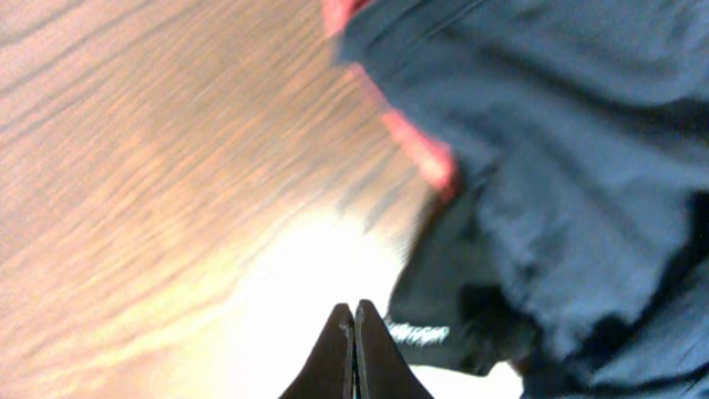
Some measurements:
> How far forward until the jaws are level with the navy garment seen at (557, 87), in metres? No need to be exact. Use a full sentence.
The along-axis distance from the fingertips to the navy garment seen at (557, 87) works out to 0.15 metres.
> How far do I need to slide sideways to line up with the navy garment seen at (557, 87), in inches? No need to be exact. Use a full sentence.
With respect to the gripper tips, the lateral displacement of the navy garment seen at (557, 87) is 5 inches to the right.
